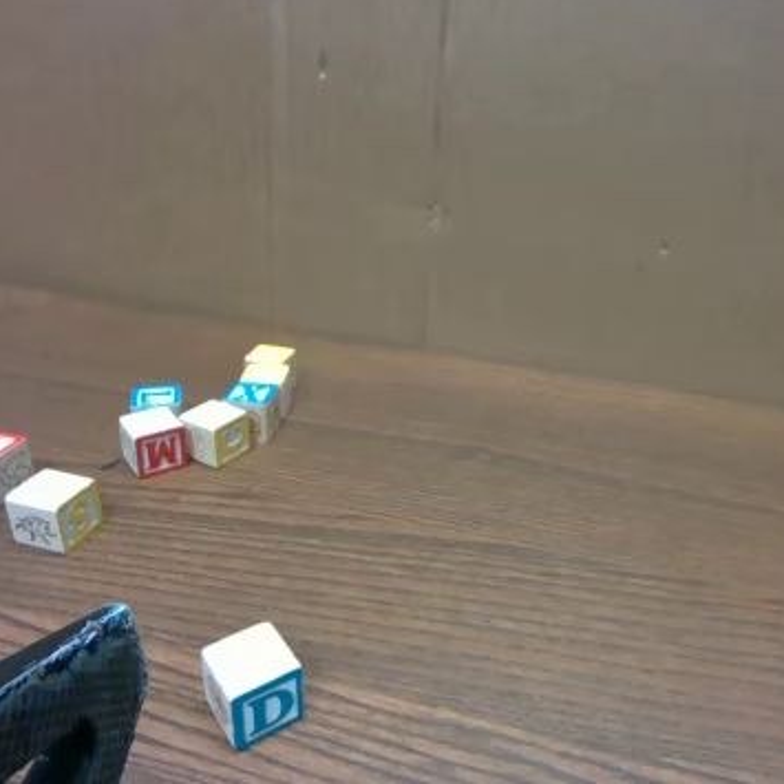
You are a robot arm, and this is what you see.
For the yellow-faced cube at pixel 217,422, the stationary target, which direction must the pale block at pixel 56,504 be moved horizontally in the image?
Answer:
Right
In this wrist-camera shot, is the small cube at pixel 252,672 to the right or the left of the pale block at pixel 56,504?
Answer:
Right
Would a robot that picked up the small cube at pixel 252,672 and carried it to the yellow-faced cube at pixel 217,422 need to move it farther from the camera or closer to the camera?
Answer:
Farther
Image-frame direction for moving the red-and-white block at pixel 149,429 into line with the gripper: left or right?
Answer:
Right
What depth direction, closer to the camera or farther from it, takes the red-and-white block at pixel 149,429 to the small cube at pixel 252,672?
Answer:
Closer
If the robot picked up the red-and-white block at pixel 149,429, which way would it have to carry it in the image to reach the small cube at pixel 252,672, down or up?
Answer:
Down
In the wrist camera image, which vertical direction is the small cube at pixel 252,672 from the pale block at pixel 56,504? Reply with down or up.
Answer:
Down
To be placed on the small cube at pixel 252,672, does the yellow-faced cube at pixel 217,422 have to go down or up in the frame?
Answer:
Down
